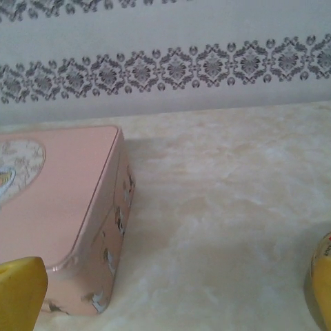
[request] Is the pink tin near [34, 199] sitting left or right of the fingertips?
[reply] left
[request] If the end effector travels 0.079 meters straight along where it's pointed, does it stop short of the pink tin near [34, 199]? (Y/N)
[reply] Y
